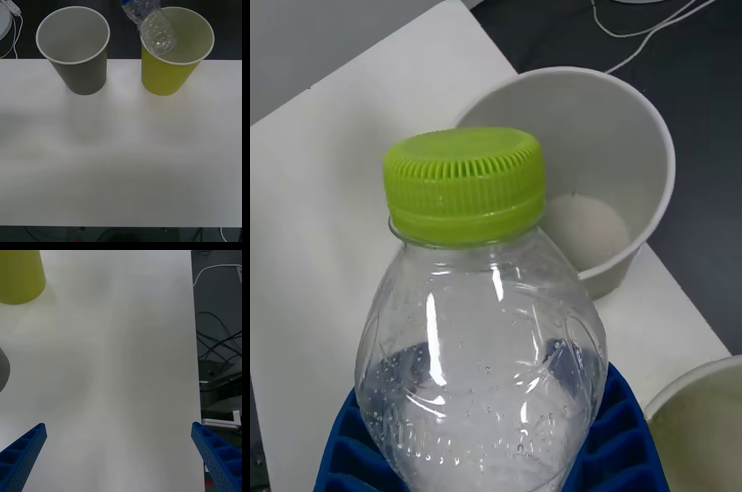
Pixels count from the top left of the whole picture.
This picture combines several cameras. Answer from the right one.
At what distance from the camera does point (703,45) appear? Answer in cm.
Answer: 143.1
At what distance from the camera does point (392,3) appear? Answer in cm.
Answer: 157.0
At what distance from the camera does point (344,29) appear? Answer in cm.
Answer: 155.7
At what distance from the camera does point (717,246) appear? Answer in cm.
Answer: 119.7
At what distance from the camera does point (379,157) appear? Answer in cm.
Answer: 69.7
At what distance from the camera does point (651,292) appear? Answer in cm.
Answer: 50.4
